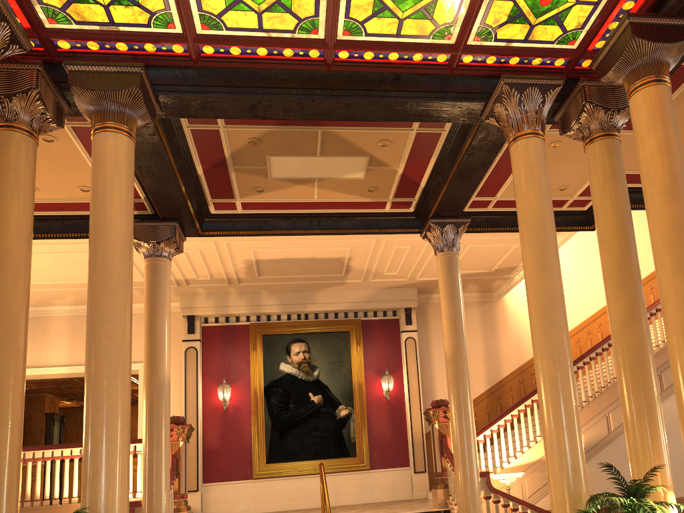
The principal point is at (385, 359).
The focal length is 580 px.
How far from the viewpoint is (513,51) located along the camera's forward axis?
5.71 metres

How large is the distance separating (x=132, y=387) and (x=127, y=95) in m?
11.0

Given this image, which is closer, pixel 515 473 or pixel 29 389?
pixel 515 473

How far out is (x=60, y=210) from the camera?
8257mm

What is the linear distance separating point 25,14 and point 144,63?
965mm

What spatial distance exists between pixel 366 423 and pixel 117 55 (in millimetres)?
9008

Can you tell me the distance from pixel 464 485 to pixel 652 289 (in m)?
9.69

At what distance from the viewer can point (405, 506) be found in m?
10.6

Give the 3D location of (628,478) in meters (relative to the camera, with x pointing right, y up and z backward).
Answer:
(4.20, -2.05, -10.04)

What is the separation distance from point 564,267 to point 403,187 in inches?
306

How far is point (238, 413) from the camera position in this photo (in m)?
12.7

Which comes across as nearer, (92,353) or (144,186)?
(92,353)

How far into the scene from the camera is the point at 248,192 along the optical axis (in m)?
8.18

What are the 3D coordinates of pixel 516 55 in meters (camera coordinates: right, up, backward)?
(1.23, 3.01, -5.74)

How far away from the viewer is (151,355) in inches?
310

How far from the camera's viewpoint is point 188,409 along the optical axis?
12.5 metres

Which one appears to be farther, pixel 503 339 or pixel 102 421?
pixel 503 339

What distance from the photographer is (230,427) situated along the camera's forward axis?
1262cm

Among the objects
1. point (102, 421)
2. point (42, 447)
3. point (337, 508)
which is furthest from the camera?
point (337, 508)

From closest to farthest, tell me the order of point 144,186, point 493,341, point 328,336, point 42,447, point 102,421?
1. point 102,421
2. point 144,186
3. point 42,447
4. point 328,336
5. point 493,341

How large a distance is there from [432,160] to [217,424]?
7631mm

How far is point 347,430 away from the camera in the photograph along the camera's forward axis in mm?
12977

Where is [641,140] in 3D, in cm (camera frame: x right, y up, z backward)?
(220, 192, -510)
